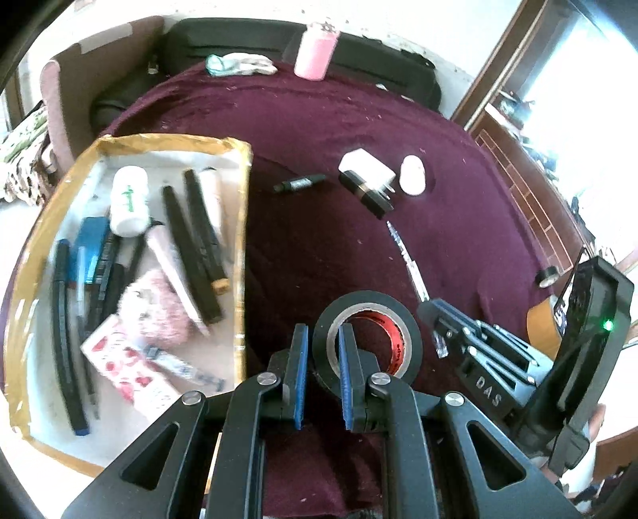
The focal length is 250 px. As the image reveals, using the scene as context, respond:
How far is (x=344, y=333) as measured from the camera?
0.360 ft

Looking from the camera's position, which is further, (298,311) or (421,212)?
(421,212)

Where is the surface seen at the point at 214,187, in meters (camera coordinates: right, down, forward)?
(-0.092, -0.072, 0.191)

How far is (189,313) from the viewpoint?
124mm

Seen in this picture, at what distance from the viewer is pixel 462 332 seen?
0.488 feet

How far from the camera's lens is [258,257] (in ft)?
0.667

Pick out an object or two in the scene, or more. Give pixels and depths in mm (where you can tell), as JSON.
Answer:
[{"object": "cardboard tray", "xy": [238, 224]}, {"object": "black tape roll", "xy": [367, 339], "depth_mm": 193}]

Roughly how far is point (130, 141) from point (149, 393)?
24.4 centimetres

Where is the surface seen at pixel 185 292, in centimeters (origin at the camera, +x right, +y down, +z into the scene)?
(-8.2, 1.3, 13.2)

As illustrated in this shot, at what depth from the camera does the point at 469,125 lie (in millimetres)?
1294

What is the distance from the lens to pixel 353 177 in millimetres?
273

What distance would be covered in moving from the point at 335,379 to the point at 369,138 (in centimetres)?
39.1

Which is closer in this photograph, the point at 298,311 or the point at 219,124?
the point at 298,311

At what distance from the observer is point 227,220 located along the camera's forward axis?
0.207 meters

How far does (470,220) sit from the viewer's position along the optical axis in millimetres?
345

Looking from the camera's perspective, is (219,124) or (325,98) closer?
(219,124)

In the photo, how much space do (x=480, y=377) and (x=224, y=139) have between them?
29.3 centimetres

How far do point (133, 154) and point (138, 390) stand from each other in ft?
0.775
